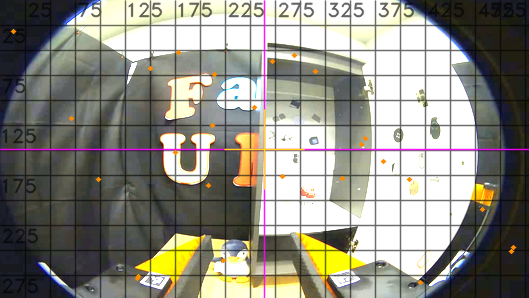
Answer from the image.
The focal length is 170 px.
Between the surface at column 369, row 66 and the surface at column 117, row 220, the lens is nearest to the surface at column 369, row 66.
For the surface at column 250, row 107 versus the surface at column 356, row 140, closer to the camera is the surface at column 356, row 140.
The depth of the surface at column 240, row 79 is 923 millimetres.
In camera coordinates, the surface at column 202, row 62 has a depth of 907 millimetres.
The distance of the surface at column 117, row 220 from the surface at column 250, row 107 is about 1074 millimetres.
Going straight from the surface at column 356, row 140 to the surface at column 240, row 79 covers 739 millimetres.
